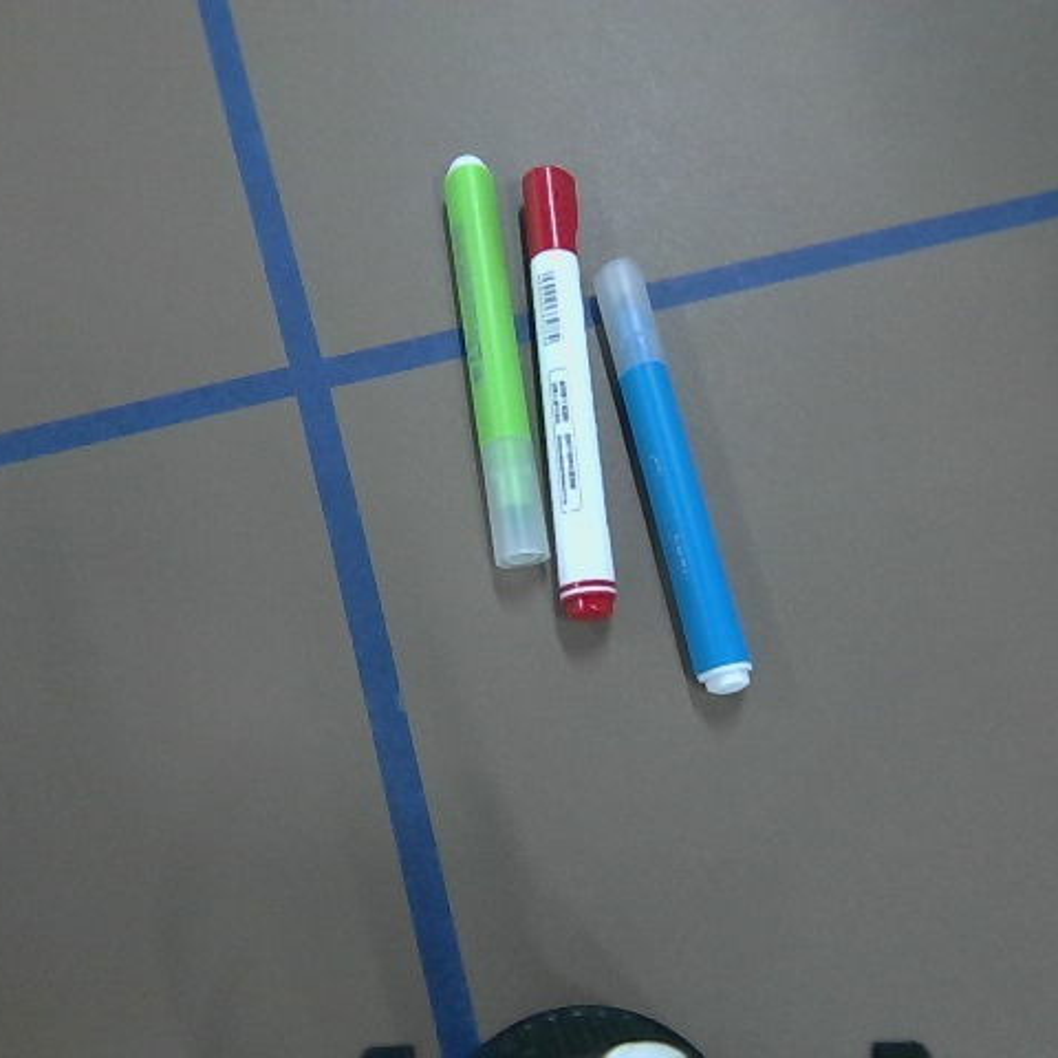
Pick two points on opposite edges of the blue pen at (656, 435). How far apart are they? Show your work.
Actual size ≈ 13.4 cm
Endpoints: (608, 264), (730, 692)
Size in the image = √((730 - 608)² + (692 - 264)²) = 445 px
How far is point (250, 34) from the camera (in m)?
0.346
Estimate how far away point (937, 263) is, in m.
0.331
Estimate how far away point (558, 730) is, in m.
0.278
